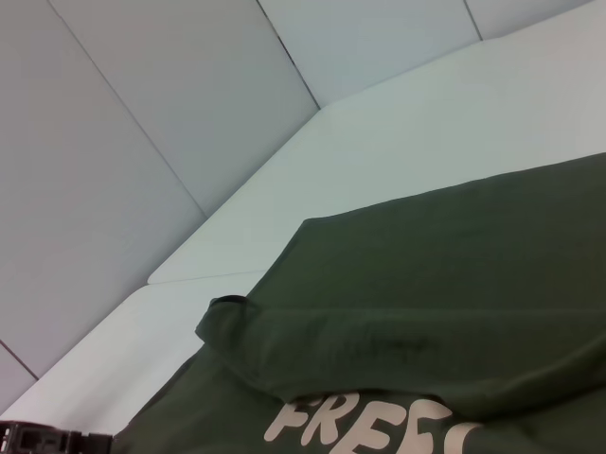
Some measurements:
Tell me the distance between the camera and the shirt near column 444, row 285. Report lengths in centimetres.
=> 45.8 cm
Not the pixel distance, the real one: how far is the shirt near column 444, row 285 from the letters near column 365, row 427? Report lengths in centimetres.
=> 14.0 cm
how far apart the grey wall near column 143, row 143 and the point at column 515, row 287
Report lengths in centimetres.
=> 75.1 cm
